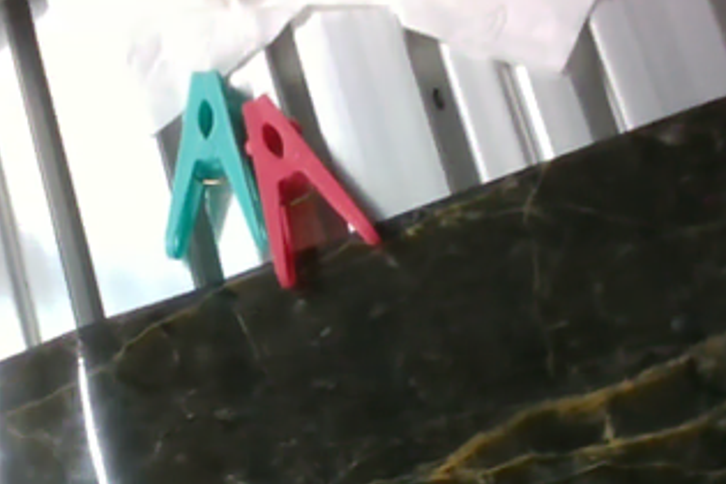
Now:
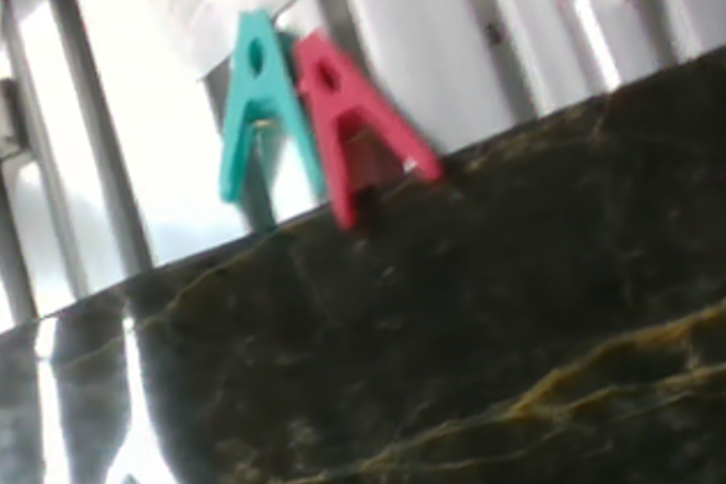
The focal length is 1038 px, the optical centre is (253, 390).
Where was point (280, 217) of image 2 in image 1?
[225, 274]
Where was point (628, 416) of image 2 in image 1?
[545, 482]
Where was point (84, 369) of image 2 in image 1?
[30, 416]
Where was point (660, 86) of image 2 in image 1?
[592, 159]
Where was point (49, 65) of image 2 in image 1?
[8, 115]
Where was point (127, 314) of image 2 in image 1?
[76, 363]
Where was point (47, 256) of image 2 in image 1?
[1, 302]
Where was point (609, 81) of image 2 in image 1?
[545, 152]
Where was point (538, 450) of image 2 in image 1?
out of view
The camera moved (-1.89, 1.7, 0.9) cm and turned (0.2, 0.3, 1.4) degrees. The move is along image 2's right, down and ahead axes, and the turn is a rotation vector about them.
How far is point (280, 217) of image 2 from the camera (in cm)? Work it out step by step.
In image 1: (225, 274)
Lens distortion: small
With the camera's turn undone = (225, 274) rotated by (-0.2, -0.3, -1.4) degrees = (217, 278)
Parallax in x = 217 - 280 = -63 px
Pixels from centre = 217 - 253 = -36 px
Depth = (focal length * move right - pixels from centre * move ahead) / parallax = (1038 * (-1.89) - (-36) * 0.9) / (-63) = (-1961.82 - (-32.4)) / (-63) = -1929.42 / (-63) = 30.6 cm
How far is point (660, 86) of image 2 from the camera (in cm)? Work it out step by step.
In image 1: (592, 159)
Lens distortion: small
With the camera's turn undone = (592, 159) rotated by (-0.2, -0.3, -1.4) degrees = (580, 155)
Parallax in x = 580 - 660 = -80 px
Pixels from centre = 580 - 253 = 327 px
Depth = (focal length * move right - pixels from centre * move ahead) / parallax = (1038 * (-1.89) - 327 * 0.9) / (-80) = (-1961.82 - 294.3) / (-80) = -2256.12 / (-80) = 28.2 cm
